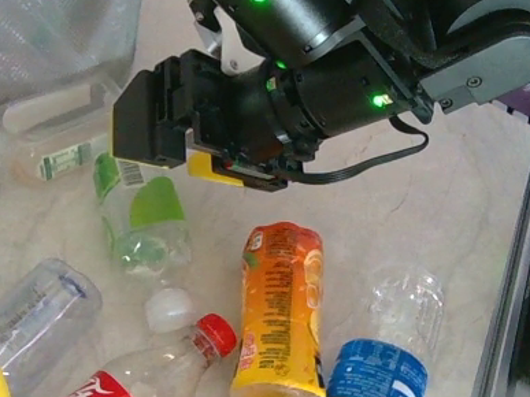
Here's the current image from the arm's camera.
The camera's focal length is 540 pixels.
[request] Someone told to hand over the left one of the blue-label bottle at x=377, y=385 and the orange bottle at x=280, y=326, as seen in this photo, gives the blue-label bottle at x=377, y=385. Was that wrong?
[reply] yes
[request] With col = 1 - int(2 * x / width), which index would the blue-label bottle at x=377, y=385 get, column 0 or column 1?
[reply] column 0
